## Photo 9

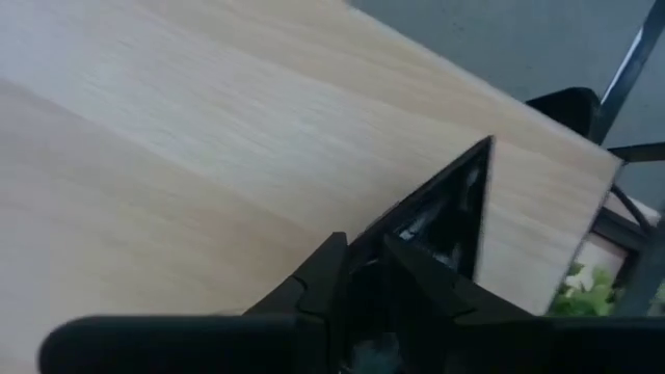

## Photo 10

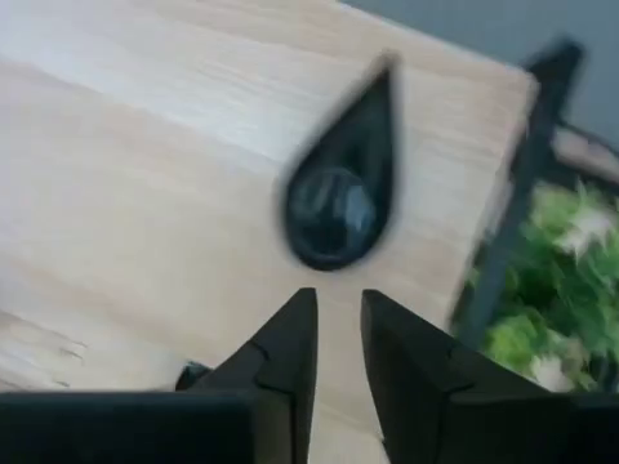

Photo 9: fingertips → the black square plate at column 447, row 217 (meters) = 0.031
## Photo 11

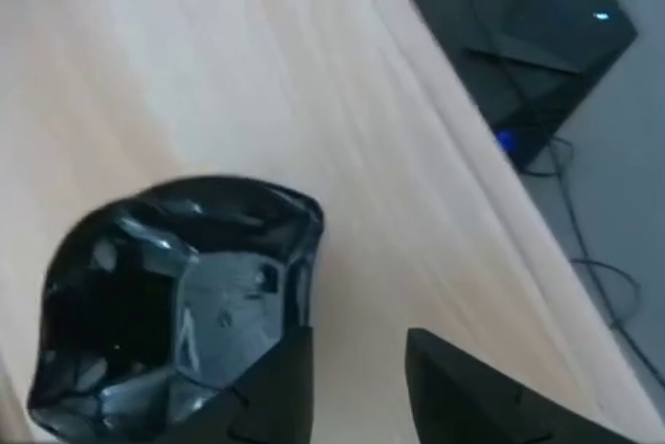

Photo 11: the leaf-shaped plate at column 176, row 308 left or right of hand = left
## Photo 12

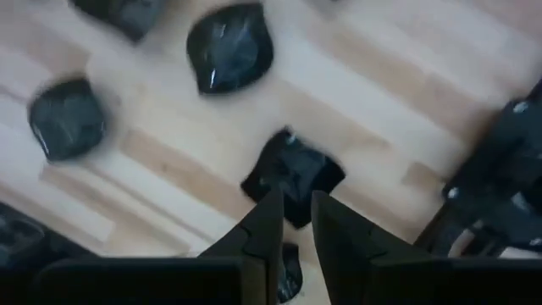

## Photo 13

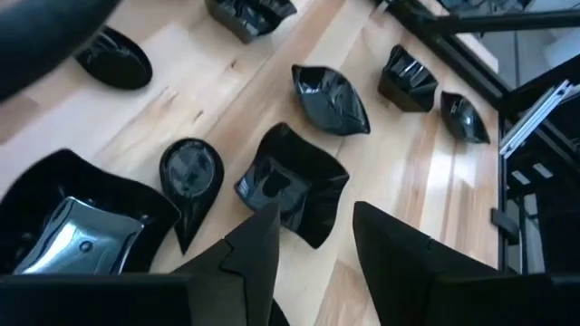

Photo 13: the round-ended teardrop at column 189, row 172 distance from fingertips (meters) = 0.154
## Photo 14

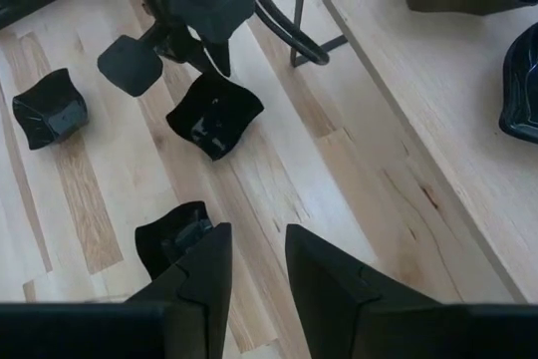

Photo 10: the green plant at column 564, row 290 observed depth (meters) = 0.215
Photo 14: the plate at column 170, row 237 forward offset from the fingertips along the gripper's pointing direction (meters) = 0.222
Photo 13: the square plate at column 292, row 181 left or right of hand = left
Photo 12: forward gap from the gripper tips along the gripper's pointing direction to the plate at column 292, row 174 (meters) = 0.180
